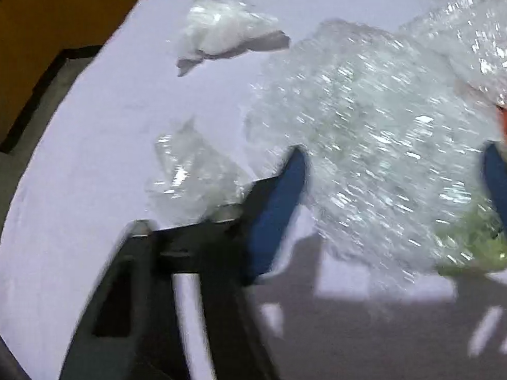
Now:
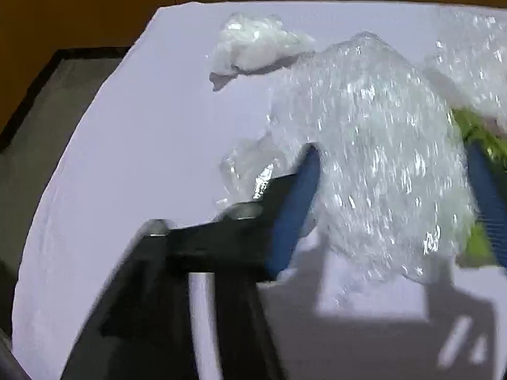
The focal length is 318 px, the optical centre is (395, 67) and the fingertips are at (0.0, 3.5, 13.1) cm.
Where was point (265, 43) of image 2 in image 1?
[226, 25]
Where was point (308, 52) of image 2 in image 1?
[274, 33]
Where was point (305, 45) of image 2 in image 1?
[268, 25]
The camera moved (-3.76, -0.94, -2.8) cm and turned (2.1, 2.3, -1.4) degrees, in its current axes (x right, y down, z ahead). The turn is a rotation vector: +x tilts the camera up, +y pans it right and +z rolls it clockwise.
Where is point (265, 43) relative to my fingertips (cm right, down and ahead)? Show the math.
In image 1: (226, 25)
Lens distortion: too large to triangulate
Estimated depth: about 27.6 cm
Right of the camera: about -12.0 cm
Down from the camera: about -2.2 cm
From the fingertips = (right, down, depth) - fingertips = (-12.0, -2.2, 27.6) - (0.0, 3.5, 13.1) = (-12.0, -5.7, 14.5) cm
Would the fingertips close on that exact spot? no
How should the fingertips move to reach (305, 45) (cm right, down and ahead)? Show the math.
In image 1: (268, 25)
Lens distortion: too large to triangulate
Estimated depth: about 30.3 cm
Right of the camera: about -8.9 cm
Down from the camera: about -2.2 cm
From the fingertips = (right, down, depth) - fingertips = (-8.9, -2.2, 30.3) - (0.0, 3.5, 13.1) = (-8.9, -5.7, 17.2) cm
Would the fingertips close on that exact spot? no
